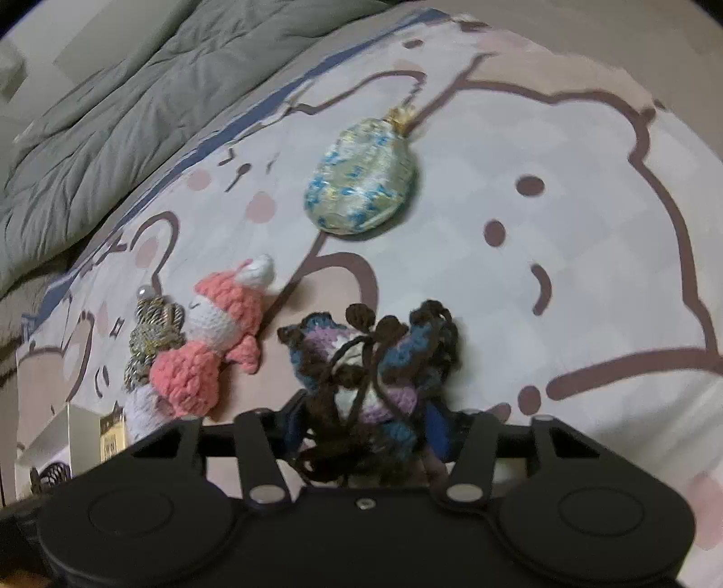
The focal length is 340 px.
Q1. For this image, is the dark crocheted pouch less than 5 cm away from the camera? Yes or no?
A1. no

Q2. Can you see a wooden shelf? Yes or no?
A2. no

